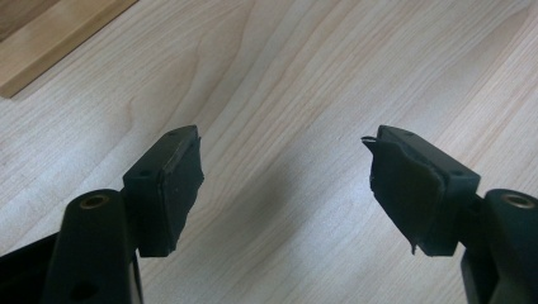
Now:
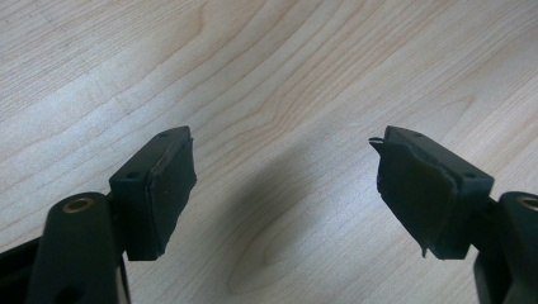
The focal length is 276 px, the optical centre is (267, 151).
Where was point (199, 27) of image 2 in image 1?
[129, 123]
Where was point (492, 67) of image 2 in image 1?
[419, 111]
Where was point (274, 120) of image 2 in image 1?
[211, 203]
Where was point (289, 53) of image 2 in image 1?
[218, 134]
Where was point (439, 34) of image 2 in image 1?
[363, 88]
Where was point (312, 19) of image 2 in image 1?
[237, 96]
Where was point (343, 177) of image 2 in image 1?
[283, 247]
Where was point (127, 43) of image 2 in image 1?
[62, 152]
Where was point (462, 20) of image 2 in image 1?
[384, 70]
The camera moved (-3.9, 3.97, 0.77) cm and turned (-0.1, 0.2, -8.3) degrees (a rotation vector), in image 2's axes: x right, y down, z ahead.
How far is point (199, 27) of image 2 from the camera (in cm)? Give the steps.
Same point in image 1: (129, 123)
Lens distortion: small
Corrected for the turn = (129, 123) rotated by (0.1, -0.2, 8.3) degrees = (133, 103)
Disparity in y = 103 - 27 = 76 px
Pixels from centre = 103 - 151 = -48 px
Depth = (focal length * move down - pixels from centre * move ahead) / disparity = (276 * 3.97 - (-48) * 0.77) / 76 = (1095.72 - (-36.96)) / 76 = 1132.68 / 76 = 14.9 cm
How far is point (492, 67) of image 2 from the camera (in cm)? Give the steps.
Same point in image 1: (419, 111)
Lens distortion: small
Corrected for the turn = (419, 111) rotated by (0.1, -0.2, 8.3) degrees = (422, 133)
Disparity in x = 422 - 492 = -70 px
Pixels from centre = 422 - 267 = 155 px
Depth = (focal length * move right - pixels from centre * move ahead) / disparity = (276 * (-3.9) - 155 * 0.77) / (-70) = (-1076.4 - 119.35) / (-70) = -1195.75 / (-70) = 17.1 cm
